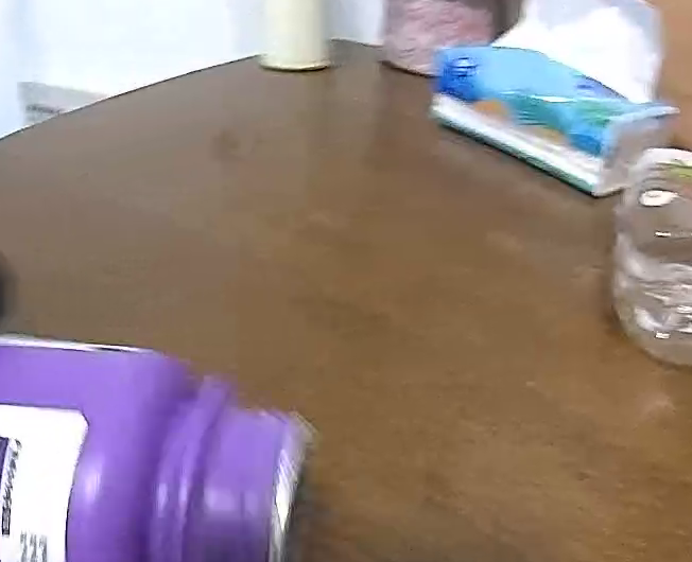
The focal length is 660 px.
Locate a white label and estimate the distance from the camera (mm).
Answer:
(67, 484), 96 mm

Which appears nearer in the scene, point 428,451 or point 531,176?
point 428,451

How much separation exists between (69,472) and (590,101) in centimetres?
35.5

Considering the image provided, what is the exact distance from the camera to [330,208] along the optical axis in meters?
0.319

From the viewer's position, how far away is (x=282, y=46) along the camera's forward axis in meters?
0.549

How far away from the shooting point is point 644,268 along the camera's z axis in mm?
236

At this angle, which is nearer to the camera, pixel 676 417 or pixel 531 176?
pixel 676 417

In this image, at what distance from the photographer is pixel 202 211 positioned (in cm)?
31.0

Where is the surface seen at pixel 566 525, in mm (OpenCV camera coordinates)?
(66, 65, 170)

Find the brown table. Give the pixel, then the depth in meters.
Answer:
(576, 468), 0.189 meters

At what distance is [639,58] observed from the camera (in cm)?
37.0

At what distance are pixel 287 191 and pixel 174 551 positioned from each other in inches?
9.96

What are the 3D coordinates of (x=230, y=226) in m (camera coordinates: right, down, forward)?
(-0.052, -0.026, 0.298)

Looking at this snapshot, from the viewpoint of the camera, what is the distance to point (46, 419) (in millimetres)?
103

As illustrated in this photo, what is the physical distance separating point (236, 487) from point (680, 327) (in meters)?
0.195

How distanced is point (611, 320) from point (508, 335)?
0.178 feet

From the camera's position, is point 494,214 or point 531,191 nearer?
point 494,214

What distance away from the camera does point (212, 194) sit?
0.327 m

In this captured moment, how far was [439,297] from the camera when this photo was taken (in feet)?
0.855
